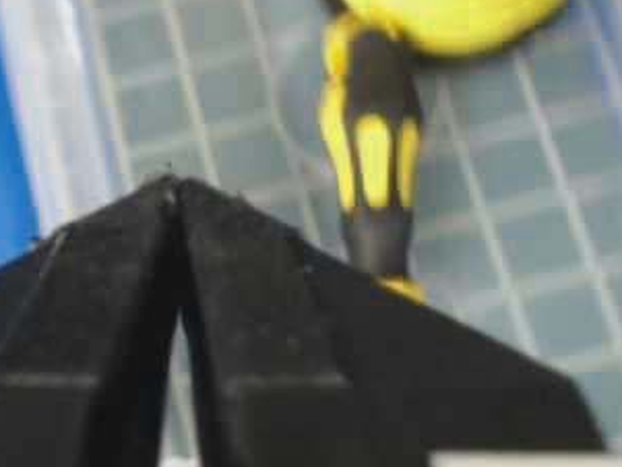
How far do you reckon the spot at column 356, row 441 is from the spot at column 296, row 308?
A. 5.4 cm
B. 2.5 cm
B.
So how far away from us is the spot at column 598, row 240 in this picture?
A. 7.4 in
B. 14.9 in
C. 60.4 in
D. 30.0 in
B.
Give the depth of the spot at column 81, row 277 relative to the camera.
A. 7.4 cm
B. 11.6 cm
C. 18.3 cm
B.
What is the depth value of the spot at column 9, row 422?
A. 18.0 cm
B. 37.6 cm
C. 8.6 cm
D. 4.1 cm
C.
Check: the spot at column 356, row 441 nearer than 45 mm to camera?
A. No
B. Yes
A.
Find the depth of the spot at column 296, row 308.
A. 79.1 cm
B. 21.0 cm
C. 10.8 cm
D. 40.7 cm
C.
